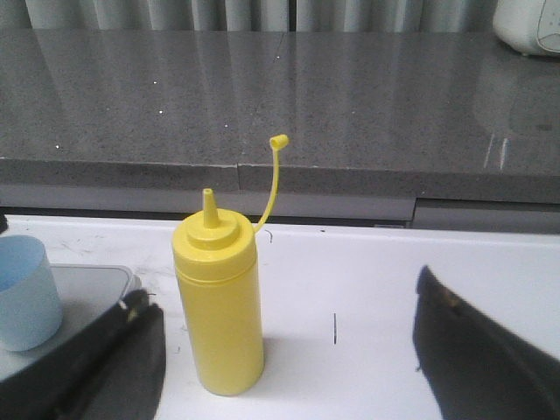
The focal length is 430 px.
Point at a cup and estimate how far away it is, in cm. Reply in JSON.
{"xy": [30, 301], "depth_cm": 34.6}
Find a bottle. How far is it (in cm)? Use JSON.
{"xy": [214, 245], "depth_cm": 29.5}
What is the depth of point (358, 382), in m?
0.392
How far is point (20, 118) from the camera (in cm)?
65.1
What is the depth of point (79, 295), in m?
0.432
